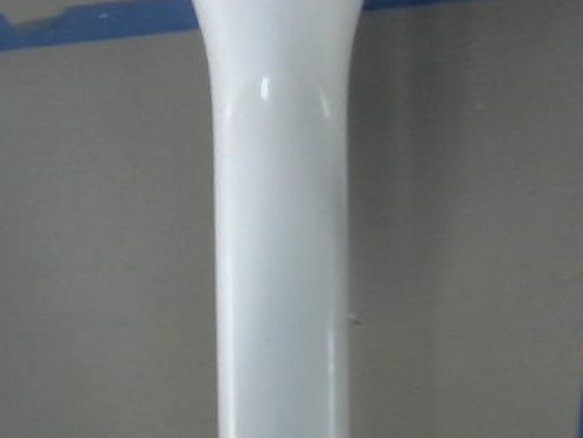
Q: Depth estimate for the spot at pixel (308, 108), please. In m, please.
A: 0.114 m
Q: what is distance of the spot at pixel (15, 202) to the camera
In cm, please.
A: 22.3 cm
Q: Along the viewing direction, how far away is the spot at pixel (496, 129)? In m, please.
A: 0.241 m
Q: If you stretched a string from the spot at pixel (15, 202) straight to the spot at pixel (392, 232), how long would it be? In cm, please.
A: 11.7 cm
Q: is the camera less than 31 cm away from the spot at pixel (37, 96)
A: yes
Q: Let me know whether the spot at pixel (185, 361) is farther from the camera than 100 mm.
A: yes
